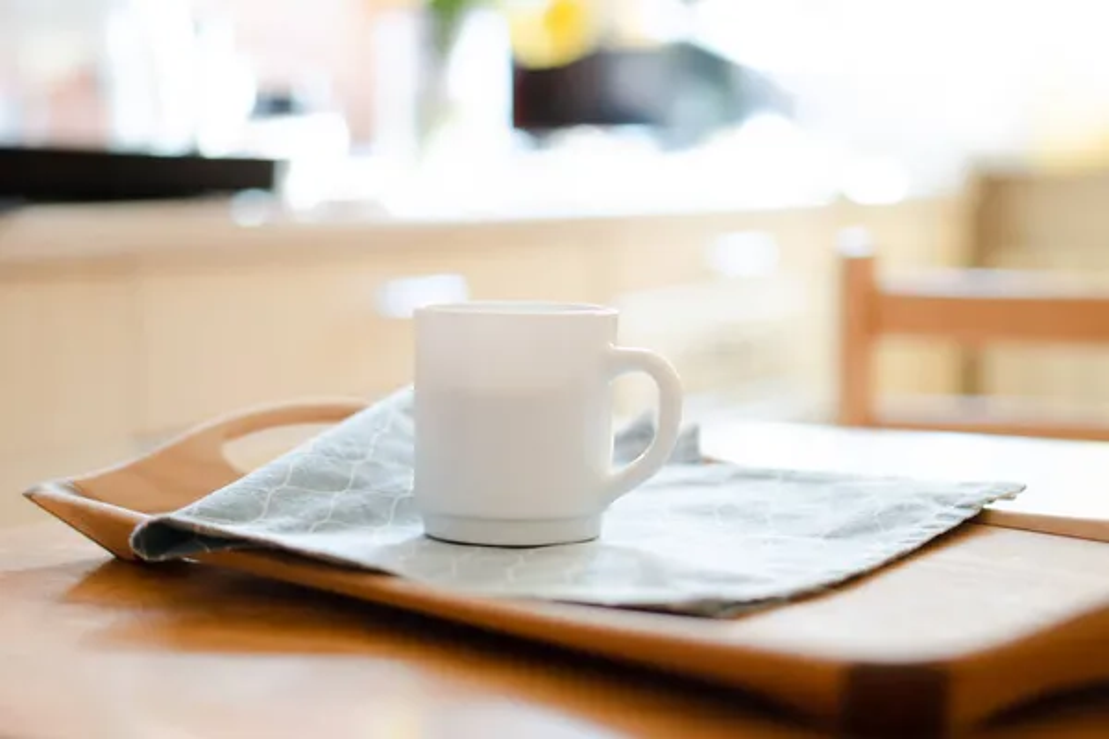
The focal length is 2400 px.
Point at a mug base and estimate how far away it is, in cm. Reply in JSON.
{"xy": [511, 531], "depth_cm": 96.3}
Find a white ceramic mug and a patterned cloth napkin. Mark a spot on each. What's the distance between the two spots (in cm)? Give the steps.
White ceramic mug: at (525, 420), depth: about 96.1 cm
Patterned cloth napkin: at (634, 551), depth: about 94.3 cm
Difference in the image plane: about 6.7 cm
Depth difference = 96.1 - 94.3 = 1.8 cm
Distance = sqrt(difference in the image plane^2 + depth difference^2) = sqrt(6.7^2 + 1.8^2) = 6.9 cm
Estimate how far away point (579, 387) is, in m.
0.968
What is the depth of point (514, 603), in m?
0.879
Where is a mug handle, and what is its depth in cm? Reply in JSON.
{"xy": [664, 418], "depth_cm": 99.0}
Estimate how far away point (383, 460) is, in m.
1.059
